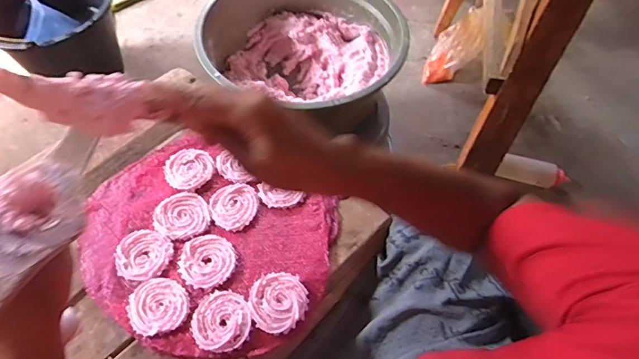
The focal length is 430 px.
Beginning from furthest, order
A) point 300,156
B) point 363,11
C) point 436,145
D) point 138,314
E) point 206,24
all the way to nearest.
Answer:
point 436,145 > point 363,11 > point 206,24 > point 138,314 > point 300,156

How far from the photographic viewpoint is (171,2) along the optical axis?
1477mm

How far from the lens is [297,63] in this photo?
102.4 cm

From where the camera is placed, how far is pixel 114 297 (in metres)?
0.573

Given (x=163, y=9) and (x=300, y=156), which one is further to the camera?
(x=163, y=9)

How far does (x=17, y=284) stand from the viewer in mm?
253

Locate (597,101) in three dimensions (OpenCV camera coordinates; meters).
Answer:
(0.801, -0.226, 1.228)

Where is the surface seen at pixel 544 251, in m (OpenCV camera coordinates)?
(0.173, 0.055, 0.328)

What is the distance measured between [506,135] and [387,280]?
321mm

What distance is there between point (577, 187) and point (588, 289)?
86.5 centimetres

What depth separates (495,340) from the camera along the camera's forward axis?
56.7 centimetres

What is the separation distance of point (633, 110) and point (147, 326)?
1332 millimetres

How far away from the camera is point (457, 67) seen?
1.242 meters

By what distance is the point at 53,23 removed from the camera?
3.655 ft

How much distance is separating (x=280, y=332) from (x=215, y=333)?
0.082m

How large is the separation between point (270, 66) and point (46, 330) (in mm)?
838

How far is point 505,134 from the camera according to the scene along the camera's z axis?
0.709 metres

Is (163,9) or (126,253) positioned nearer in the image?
(126,253)

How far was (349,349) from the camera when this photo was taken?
23.24 inches

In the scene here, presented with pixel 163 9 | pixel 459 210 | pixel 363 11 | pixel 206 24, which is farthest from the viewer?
pixel 163 9

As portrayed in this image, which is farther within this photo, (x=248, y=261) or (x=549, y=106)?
(x=549, y=106)

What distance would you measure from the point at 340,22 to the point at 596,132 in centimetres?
75.6

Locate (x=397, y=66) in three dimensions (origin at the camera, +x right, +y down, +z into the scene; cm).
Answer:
(14.6, -21.2, 79.6)
